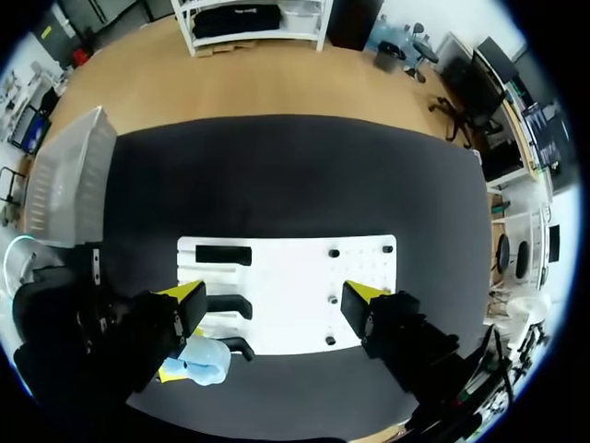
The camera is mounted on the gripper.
Q1. The case at pixel x=199, y=361 — depth?
A1. 8.5 cm.

Q2. The point at x=164, y=252 is how far from the camera?
A2. 22.8 cm.

Q3. Is the point at x=407, y=124 or the board at pixel x=296, y=276 the nearer one?
A3. The board at pixel x=296, y=276.

